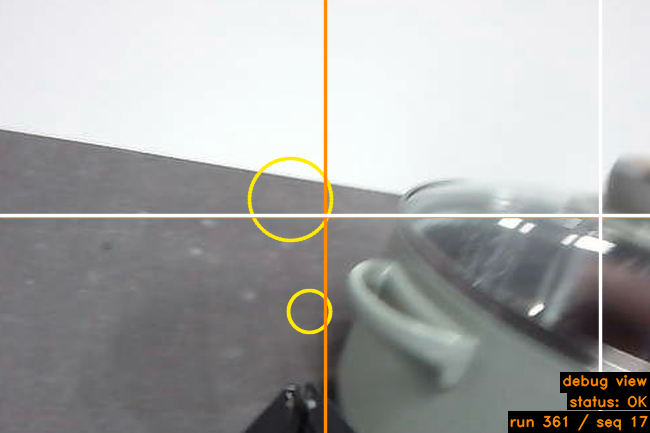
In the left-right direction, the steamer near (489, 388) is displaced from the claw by 79 millimetres right.
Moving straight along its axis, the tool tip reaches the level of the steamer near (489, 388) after 105 millimetres.
